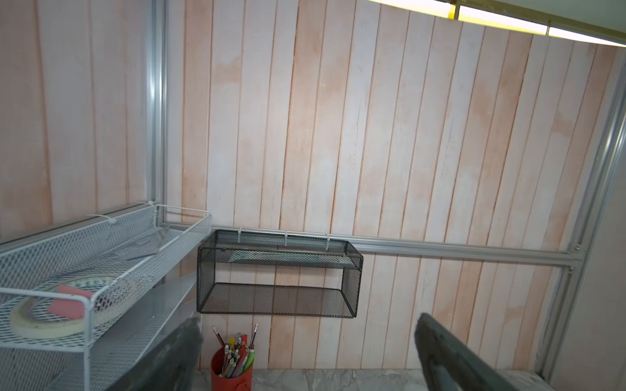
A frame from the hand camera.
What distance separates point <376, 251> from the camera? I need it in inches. Approx. 23.5 inches.
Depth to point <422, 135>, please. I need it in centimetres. Approx. 57.8 centimetres.
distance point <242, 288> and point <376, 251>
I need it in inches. Approx. 14.6 inches.
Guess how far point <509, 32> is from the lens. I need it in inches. Approx. 22.2 inches.
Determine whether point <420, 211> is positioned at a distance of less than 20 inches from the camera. No.
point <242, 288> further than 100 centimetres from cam No.
